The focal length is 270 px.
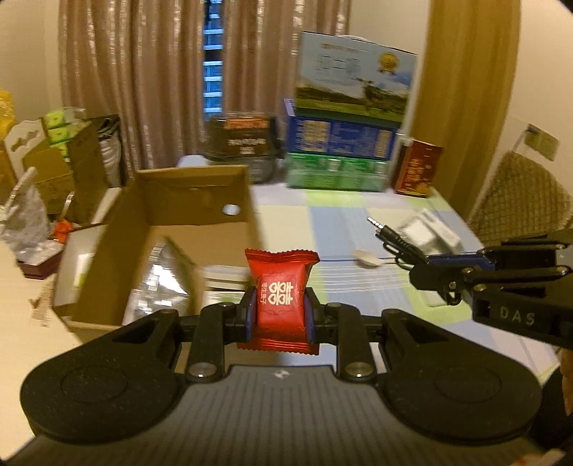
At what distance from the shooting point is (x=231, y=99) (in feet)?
4.742

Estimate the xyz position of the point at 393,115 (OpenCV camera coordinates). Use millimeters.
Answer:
(273, -274, 568)

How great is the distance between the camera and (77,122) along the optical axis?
0.972m

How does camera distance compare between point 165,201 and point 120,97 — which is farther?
point 120,97

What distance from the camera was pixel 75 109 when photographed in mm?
963

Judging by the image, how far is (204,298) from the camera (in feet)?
1.186

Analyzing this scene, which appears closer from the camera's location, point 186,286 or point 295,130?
point 186,286

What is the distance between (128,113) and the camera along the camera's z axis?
1.311m

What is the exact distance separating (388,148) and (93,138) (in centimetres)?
128.8

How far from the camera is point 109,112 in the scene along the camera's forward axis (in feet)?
4.401

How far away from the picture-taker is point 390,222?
1.960 feet

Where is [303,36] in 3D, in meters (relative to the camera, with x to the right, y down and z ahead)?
(0.045, -0.402, 0.454)

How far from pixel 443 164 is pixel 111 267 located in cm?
109.8

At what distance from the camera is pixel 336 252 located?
1.657ft

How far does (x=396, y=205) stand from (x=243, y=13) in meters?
1.353

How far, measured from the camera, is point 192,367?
6.1 centimetres

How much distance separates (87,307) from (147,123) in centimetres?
151.8

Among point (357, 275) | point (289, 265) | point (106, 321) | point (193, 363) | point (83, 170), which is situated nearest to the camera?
point (193, 363)

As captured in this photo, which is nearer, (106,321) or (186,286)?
(106,321)

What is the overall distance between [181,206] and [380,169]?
0.498 m

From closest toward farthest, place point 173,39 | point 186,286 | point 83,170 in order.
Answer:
point 186,286 < point 83,170 < point 173,39

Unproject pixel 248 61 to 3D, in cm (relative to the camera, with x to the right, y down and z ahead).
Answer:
(-19.5, -97.7, 134.4)

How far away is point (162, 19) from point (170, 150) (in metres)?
0.871
